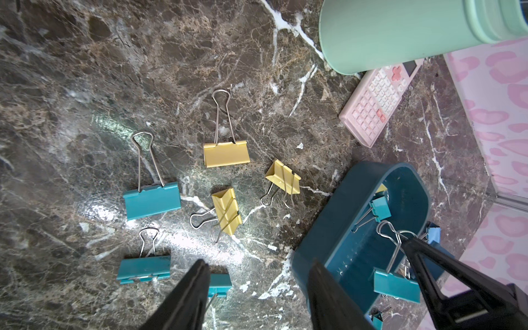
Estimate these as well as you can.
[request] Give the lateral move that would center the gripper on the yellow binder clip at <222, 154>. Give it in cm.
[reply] Maybe 4.0 centimeters to the left.
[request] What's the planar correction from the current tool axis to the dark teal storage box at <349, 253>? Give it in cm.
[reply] Shift 17.7 centimeters to the right and 21.7 centimeters down.
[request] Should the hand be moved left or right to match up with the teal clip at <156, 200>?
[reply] Left for the teal clip at <156, 200>.
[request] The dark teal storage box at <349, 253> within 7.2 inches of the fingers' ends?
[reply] no
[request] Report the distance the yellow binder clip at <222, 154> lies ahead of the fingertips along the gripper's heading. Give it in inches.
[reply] About 5.2 inches.
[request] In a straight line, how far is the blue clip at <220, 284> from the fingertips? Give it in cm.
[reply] 18.4 centimeters.
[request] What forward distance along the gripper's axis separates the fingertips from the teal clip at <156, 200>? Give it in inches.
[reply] The teal clip at <156, 200> is 3.7 inches ahead.
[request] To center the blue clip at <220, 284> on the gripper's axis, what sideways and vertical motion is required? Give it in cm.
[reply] The alignment correction needed for the blue clip at <220, 284> in the end effector's frame is 4.9 centimeters to the left and 15.4 centimeters down.
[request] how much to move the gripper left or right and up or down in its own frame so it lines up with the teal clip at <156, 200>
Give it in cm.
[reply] To line the gripper up with the teal clip at <156, 200> in its own frame, it should move 10.5 centimeters to the left and 3.0 centimeters down.
